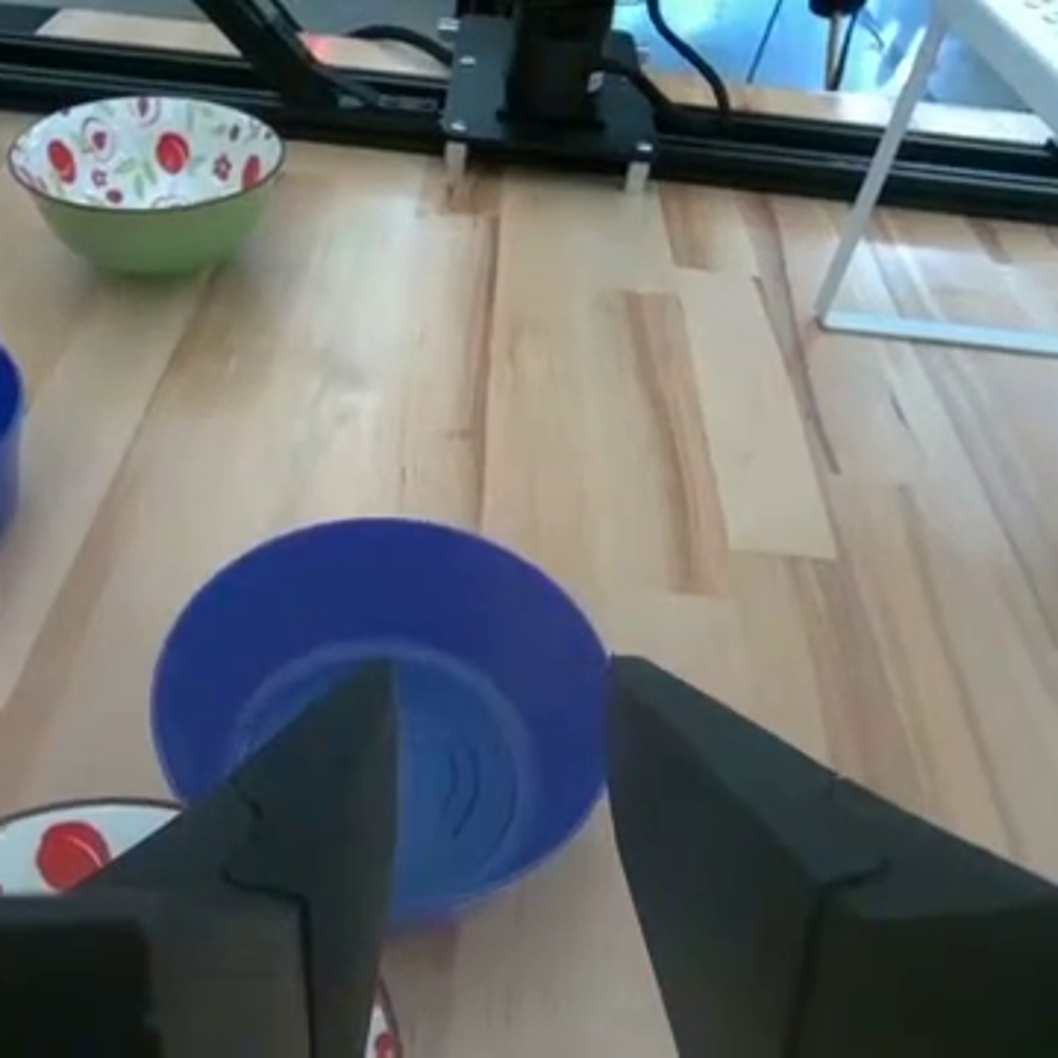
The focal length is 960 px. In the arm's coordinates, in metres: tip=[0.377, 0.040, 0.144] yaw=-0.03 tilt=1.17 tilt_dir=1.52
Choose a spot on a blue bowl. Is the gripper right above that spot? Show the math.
Blue bowl: at (480, 706)
Going straight down, the gripper lands: below the picture
Error right in the picture ≈ 0.017 m
Error up in the picture ≈ 0.113 m
Picture right, in the arm's axes = (cos(yaw), sin(yaw)) = (cos(-0.03), sin(-0.03)) = (1.000, -0.030)
Picture up, in the arm's axes = (-sin(yaw), cos(yaw)) = (0.030, 1.000)
Move = error right × picture right + error up × picture up = 0.017 × (1.000, -0.030) + 0.113 × (0.030, 1.000) = (0.020, 0.112) m
New position = tip + move = (0.377, 0.040) + (0.020, 0.112) = (0.397, 0.152) m
Distance to move = √(0.020² + 0.112²) = 0.114 m
Lined up (within 0.02 m)? 0.114 ≥ 0.02, so no
